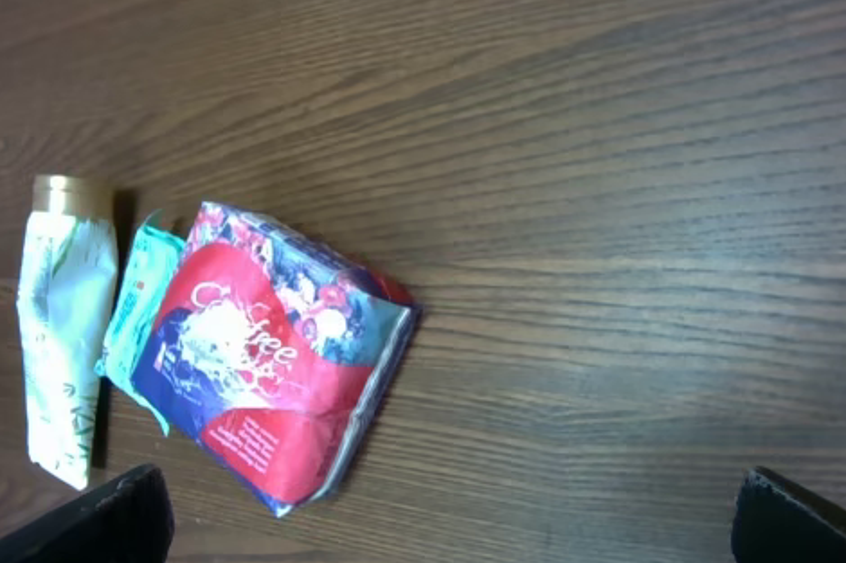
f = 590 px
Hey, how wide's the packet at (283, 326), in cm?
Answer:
Looks like 12.9 cm.
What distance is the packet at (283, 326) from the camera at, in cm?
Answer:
Approximately 28.5 cm.
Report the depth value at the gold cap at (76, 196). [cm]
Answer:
It's 38.6 cm away.
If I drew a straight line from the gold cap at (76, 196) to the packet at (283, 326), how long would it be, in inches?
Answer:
Around 8.3 in, point to point.
